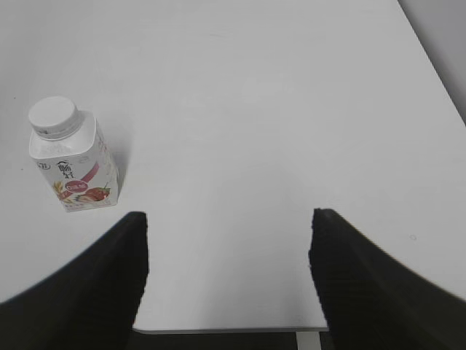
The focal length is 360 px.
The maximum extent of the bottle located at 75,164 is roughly 122mm.
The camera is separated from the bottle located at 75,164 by 318mm.
